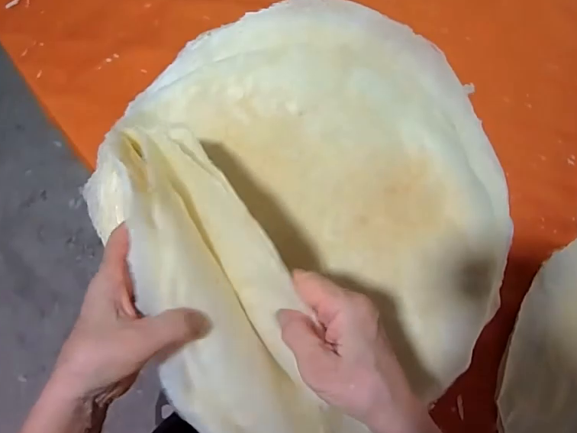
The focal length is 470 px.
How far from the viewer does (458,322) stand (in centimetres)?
40.8

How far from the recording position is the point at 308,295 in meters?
0.29

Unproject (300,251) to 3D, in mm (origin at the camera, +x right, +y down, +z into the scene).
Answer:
(11, 31, 416)

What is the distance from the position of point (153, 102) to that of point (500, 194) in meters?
0.36

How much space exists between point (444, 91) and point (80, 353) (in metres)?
0.42

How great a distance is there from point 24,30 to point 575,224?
31.45 inches

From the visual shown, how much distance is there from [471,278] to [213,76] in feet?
1.02

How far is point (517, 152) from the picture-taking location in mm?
574

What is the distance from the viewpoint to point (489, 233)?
0.43 meters

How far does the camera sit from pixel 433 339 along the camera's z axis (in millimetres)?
403

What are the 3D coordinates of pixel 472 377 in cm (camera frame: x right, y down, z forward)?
(21.6, 19.1, 49.7)

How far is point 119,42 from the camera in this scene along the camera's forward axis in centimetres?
52.8

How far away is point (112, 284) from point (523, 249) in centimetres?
49.3

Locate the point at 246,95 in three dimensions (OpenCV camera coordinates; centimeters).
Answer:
(-3.9, -11.5, 43.6)

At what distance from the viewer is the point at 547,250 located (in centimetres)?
55.1

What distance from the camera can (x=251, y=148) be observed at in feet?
1.42

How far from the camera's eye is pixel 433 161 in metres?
0.46

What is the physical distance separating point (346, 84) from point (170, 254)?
26.2cm
